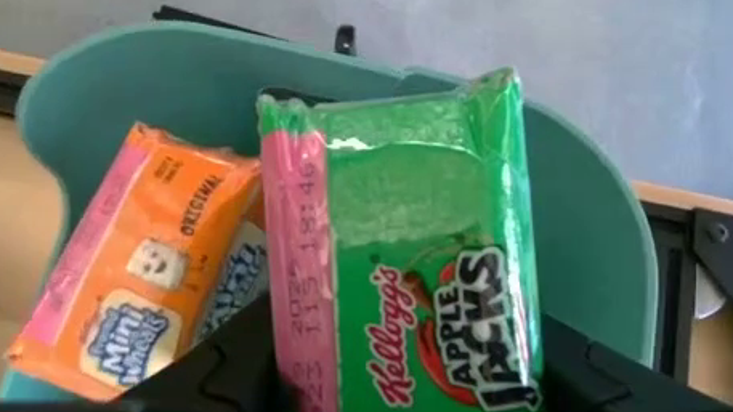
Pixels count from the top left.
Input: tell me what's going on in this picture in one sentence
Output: a green apple jacks pack is held up close to the camera over a teal bin, with orange mini wheats packaging in the bin behind it.
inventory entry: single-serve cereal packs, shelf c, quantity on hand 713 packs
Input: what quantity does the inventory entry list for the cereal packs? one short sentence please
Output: the entry lists 713 packs on hand.
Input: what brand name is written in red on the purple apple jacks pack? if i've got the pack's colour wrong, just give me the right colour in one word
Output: green
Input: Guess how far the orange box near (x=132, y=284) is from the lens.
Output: Roughly 0.125 m.
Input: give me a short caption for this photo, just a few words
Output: small cereal packs over a bin
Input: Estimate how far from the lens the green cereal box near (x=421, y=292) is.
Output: Roughly 0.068 m.
